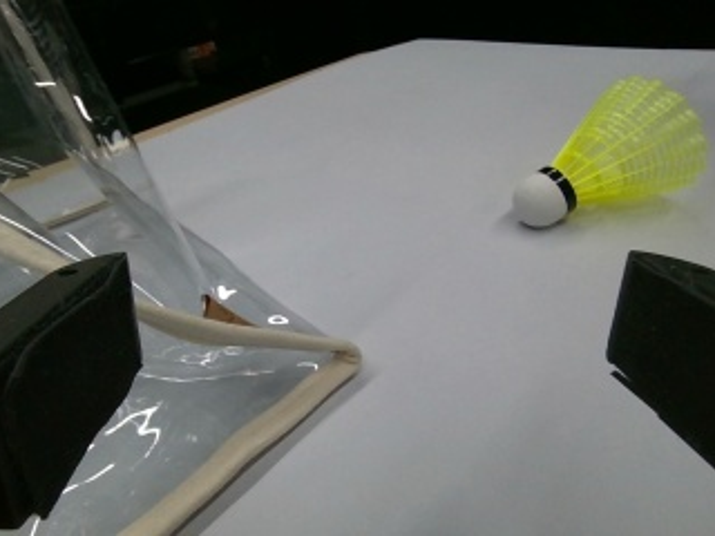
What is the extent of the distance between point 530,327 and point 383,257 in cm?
7.8

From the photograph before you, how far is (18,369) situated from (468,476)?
0.393 feet

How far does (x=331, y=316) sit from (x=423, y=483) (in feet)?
0.271

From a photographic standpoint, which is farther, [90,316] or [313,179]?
[313,179]

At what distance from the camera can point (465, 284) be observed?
0.214m

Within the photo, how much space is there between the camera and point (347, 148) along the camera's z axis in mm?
361

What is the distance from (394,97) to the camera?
458 mm

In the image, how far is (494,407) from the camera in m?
0.160

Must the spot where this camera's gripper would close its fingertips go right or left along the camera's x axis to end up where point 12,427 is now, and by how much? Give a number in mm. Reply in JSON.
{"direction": "left", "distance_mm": 50}

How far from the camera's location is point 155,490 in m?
0.142

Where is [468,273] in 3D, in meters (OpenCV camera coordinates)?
(0.050, 0.002, 0.221)

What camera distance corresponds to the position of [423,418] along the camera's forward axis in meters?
0.158

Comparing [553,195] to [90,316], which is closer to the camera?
[90,316]

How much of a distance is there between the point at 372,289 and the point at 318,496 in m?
0.098

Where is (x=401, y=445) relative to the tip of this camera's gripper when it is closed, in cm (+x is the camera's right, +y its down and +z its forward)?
(0.7, 4.9, 3.8)

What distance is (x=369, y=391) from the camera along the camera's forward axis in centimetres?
16.9

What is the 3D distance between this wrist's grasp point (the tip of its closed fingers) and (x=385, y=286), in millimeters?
105

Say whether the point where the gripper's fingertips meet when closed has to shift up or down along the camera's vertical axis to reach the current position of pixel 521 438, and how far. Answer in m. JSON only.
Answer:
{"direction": "down", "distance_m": 0.046}

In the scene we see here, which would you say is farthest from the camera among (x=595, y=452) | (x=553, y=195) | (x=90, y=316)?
(x=553, y=195)

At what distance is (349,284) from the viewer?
0.221 meters

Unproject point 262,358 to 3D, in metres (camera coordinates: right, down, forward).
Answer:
(-0.037, 0.035, 0.186)

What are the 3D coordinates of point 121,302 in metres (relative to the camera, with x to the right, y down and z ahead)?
(-0.042, 0.006, 0.084)

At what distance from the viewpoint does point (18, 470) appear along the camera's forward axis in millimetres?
61

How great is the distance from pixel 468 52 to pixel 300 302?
0.493 meters

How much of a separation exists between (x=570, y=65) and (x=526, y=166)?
9.98 inches

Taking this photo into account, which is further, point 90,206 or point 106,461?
point 90,206

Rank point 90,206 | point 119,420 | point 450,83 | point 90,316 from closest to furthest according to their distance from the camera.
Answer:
point 90,316
point 119,420
point 90,206
point 450,83
